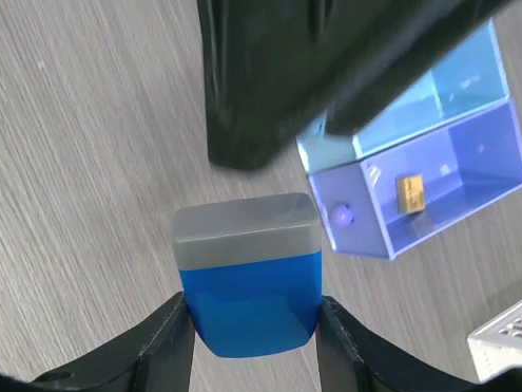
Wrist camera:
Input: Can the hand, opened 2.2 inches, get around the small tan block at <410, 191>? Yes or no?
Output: Yes.
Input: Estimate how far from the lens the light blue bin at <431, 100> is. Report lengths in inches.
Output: 15.6 inches.
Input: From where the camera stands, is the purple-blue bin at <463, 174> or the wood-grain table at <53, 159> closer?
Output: The wood-grain table.
